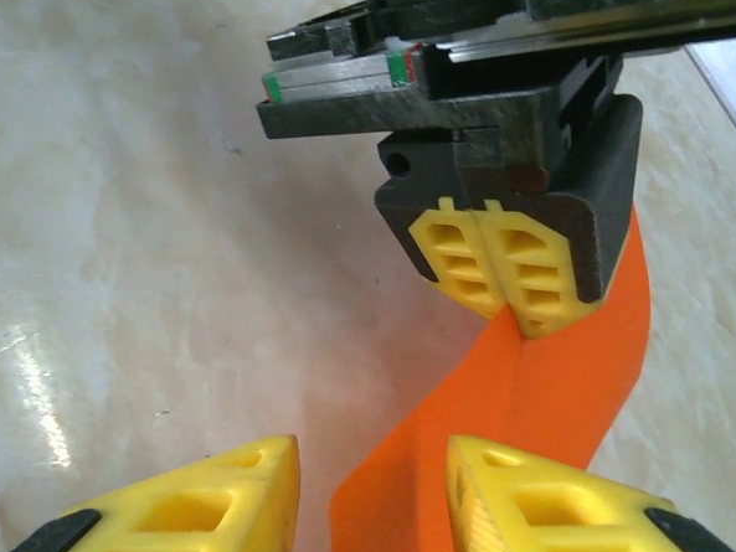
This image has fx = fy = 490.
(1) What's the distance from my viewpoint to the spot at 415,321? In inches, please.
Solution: Approx. 7.3 in
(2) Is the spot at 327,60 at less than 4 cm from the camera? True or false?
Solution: False
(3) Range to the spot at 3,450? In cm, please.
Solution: Approx. 11.1 cm
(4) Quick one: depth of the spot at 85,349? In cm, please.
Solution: Approx. 12.8 cm
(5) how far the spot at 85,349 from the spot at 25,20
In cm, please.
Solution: Approx. 11.0 cm
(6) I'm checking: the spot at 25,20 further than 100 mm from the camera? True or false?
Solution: True
